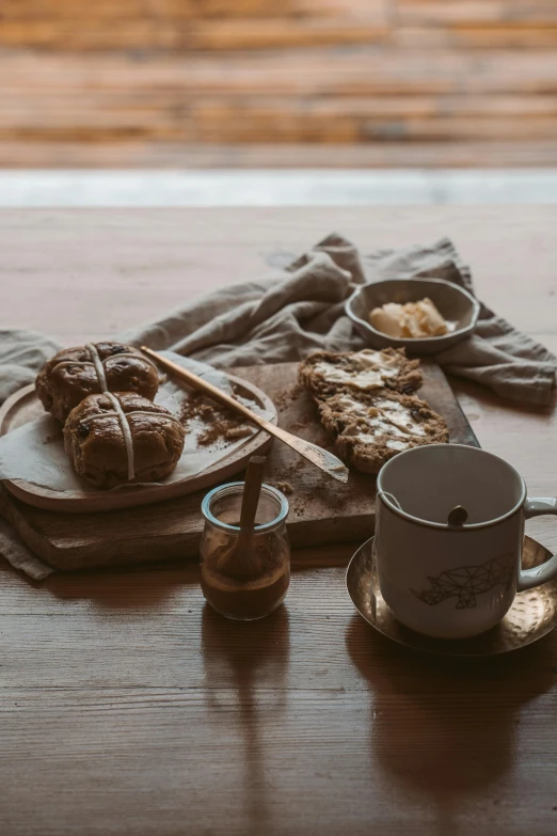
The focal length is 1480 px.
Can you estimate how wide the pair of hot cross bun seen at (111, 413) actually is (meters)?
Something like 0.087 m.
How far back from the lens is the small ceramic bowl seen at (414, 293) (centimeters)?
About 144.8 cm.
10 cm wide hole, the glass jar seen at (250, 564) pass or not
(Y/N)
Y
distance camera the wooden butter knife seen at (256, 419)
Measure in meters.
The wooden butter knife seen at (256, 419) sits about 1.189 m away.
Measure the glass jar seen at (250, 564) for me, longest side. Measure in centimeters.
Probably 9.3 cm.
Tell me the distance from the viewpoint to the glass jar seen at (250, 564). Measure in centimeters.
Looks like 98.9 cm.
